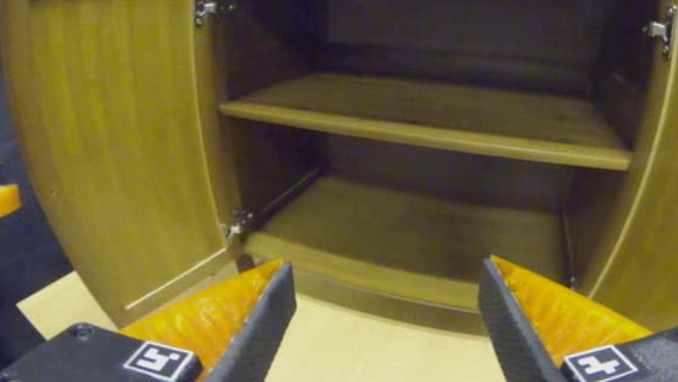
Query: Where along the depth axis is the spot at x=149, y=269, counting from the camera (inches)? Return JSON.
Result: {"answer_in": 19.8}
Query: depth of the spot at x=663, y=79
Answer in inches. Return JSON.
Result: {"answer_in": 9.3}
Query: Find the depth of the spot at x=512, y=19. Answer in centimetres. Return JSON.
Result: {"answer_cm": 58.6}
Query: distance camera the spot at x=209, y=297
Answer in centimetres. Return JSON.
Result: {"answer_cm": 12.8}
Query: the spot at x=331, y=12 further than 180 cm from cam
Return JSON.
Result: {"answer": false}
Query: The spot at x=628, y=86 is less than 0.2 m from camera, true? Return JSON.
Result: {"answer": false}
